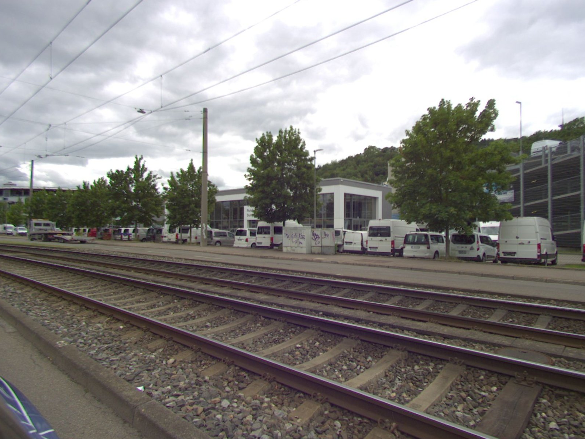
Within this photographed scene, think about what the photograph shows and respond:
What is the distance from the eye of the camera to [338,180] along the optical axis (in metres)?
38.3

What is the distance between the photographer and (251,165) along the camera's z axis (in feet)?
87.7

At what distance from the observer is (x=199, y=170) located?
115 feet

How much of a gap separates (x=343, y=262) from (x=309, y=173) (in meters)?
9.41

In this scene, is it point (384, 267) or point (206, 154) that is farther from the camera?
point (206, 154)

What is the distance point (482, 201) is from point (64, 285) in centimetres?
1700

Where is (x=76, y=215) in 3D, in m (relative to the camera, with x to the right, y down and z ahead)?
(-28.26, -0.48, 48.86)

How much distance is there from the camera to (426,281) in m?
9.68

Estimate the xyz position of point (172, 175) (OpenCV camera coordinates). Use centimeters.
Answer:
(-1104, -395, 3416)

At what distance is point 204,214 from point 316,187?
996cm

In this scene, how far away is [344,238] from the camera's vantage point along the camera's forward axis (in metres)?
25.3

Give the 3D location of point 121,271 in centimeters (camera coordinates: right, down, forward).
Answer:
(-526, 155, 1146)

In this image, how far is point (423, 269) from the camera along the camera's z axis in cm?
1437

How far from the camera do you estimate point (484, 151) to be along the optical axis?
55.2 ft

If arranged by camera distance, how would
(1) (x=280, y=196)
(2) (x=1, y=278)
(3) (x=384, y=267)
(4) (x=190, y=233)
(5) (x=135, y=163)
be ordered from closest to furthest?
(2) (x=1, y=278) < (3) (x=384, y=267) < (1) (x=280, y=196) < (4) (x=190, y=233) < (5) (x=135, y=163)

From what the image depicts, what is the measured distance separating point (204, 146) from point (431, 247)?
63.5 ft

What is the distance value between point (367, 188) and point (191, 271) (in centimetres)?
3288

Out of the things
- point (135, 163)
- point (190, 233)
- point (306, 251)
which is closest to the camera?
point (306, 251)

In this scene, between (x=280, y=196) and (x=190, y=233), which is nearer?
(x=280, y=196)

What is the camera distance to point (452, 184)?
1742 cm

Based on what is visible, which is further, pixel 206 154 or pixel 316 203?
pixel 206 154

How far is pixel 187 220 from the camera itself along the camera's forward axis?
32854 millimetres

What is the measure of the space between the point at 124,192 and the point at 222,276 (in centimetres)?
3470
